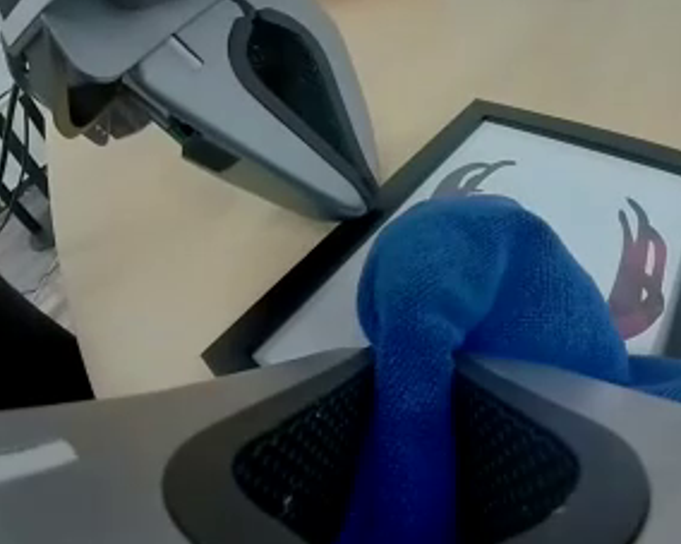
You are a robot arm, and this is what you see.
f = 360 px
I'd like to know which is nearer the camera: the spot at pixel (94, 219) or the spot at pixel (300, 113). The spot at pixel (300, 113)
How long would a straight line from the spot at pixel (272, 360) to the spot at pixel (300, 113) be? 0.105 m
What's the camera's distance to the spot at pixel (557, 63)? 0.217 m
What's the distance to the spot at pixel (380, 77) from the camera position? 0.279 m
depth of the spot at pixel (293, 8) 0.130 m
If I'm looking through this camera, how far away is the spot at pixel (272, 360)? 0.144 m
